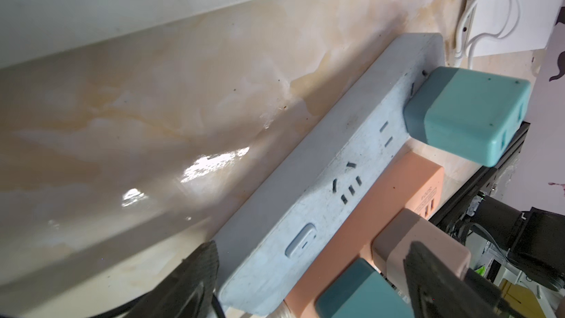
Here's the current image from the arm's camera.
The left/right displacement of the grey power strip at (325, 186) relative to the tool tip is 0.8 centimeters right.
In the wrist camera image, the vertical offset of the grey power strip at (325, 186) from the gripper's pointing line is 1.3 centimeters up.
The grey power strip at (325, 186) is at a depth of 11.3 centimeters.
